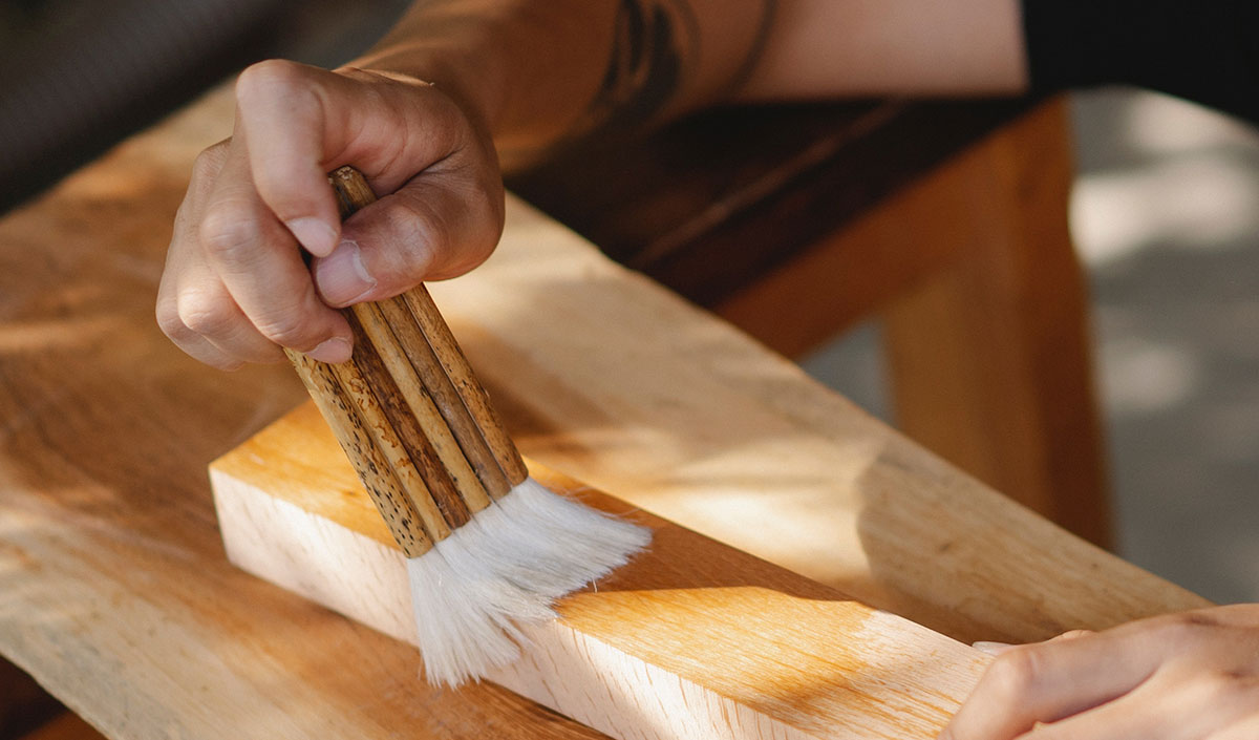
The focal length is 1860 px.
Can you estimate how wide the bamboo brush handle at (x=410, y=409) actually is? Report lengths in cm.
Just about 4.2 cm.
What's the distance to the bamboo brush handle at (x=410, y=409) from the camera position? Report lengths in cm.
About 52.8 cm.
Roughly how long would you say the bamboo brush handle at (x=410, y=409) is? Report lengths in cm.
Around 10.6 cm long.
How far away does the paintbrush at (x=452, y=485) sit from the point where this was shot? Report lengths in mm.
Its depth is about 536 mm.
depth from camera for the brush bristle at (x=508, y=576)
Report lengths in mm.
It's about 527 mm away.
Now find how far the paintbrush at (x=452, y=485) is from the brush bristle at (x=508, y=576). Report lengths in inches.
roughly 1.2 in
